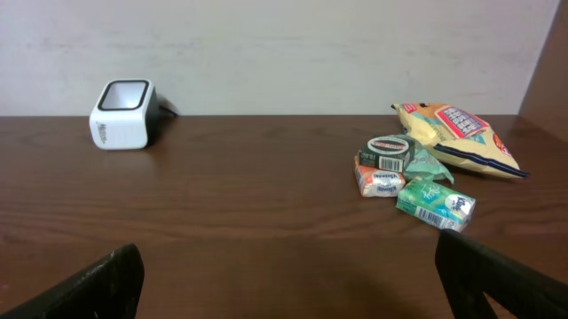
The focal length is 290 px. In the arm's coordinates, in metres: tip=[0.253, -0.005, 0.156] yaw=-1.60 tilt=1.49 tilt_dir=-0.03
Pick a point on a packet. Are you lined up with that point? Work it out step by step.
Packet: pixel (438, 205)
Going straight down, the gripper lands: below the image
Gap right in the image ≈ 0.180 m
Gap up in the image ≈ 0.195 m
Image right, in the arm's axes = (cos(yaw), sin(yaw)) = (cos(-1.60), sin(-1.60)) = (-0.029, -1.000)
Image up, in the arm's axes = (-sin(yaw), cos(yaw)) = (1.000, -0.029)
Move = gap right × image right + gap up × image up = 0.180 × (-0.029, -1.000) + 0.195 × (1.000, -0.029) = (0.190, -0.186) m
Goal = tip + move = (0.253, -0.005) + (0.190, -0.186) = (0.443, -0.191) m
Length of the move = √(0.190² + (-0.186)²) = 0.266 m
Lined up (within 0.02 m)? 0.266 ≥ 0.02, so no
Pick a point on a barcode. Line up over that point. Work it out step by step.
Barcode: pixel (391, 164)
Going straight down, the gripper lands: below the image
Gap right in the image ≈ 0.147 m
Gap up in the image ≈ 0.267 m
Image right, in the arm's axes = (cos(yaw), sin(yaw)) = (cos(-1.60), sin(-1.60)) = (-0.029, -1.000)
Image up, in the arm's axes = (-sin(yaw), cos(yaw)) = (1.000, -0.029)
Move = gap right × image right + gap up × image up = 0.147 × (-0.029, -1.000) + 0.267 × (1.000, -0.029) = (0.263, -0.155) m
Goal = tip + move = (0.253, -0.005) + (0.263, -0.155) = (0.516, -0.160) m
Length of the move = √(0.263² + (-0.155)²) = 0.305 m
Lined up before moving (within 0.02 m)? 0.305 ≥ 0.02, so no
